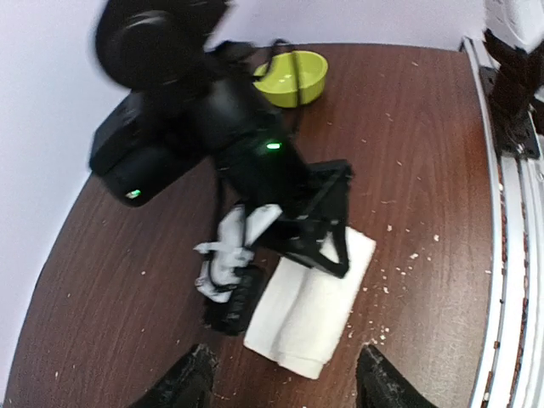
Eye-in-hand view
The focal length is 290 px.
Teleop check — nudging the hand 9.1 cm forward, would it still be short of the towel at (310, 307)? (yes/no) Yes
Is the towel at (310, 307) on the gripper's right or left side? Right
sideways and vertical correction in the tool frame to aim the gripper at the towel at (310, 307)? 2.5 cm right, then 8.7 cm down
